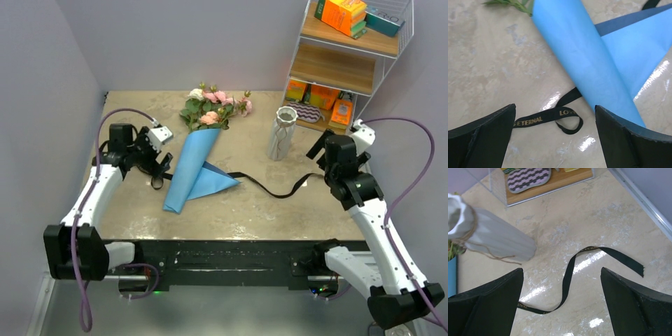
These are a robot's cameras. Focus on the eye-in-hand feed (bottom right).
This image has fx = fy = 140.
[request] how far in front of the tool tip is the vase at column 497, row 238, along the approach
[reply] 10.5 cm
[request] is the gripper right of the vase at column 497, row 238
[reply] Yes
